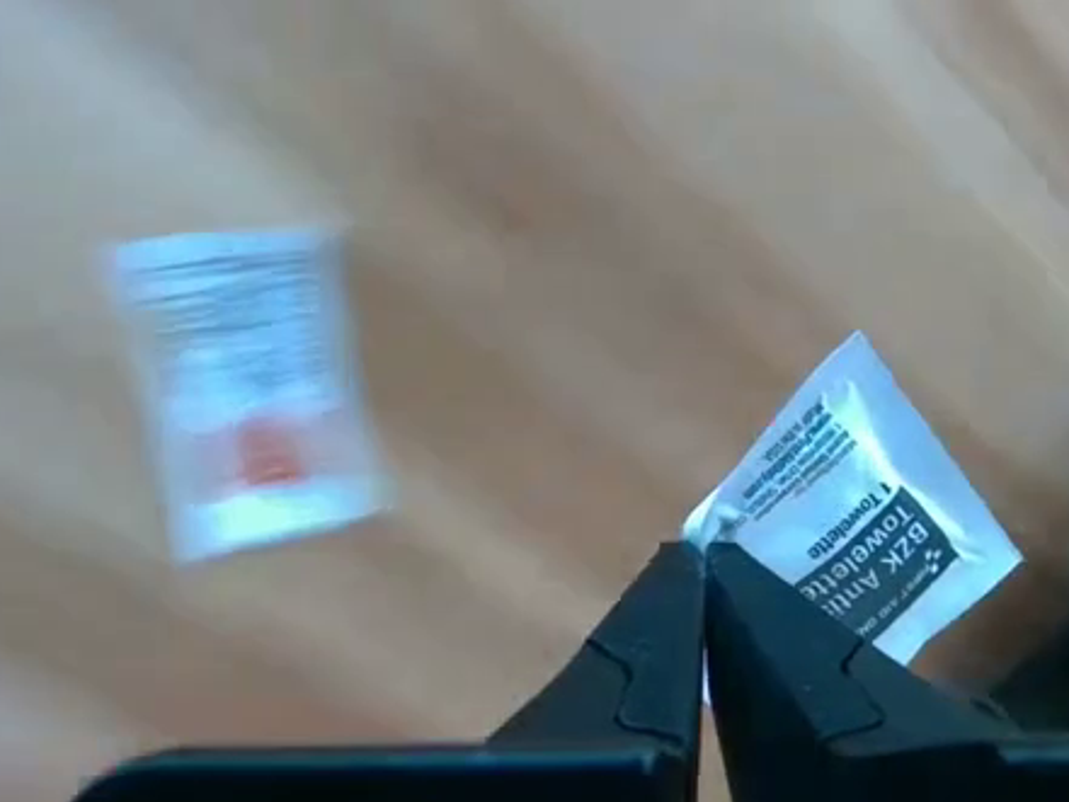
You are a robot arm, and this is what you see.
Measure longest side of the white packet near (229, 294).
64 millimeters

